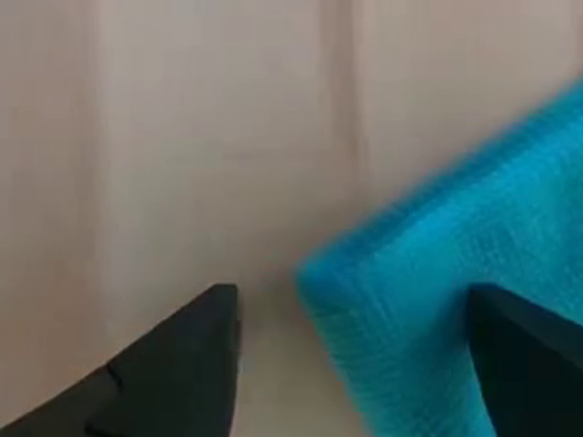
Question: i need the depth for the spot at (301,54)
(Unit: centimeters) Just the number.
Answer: 10.9

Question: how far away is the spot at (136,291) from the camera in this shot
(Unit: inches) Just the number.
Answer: 4.2

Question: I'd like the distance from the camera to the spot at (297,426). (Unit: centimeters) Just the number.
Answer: 11.0

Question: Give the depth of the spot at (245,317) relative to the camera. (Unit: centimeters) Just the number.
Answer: 10.9

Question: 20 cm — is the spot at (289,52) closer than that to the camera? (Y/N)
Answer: Y.

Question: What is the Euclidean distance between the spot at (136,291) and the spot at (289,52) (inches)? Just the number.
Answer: 1.9

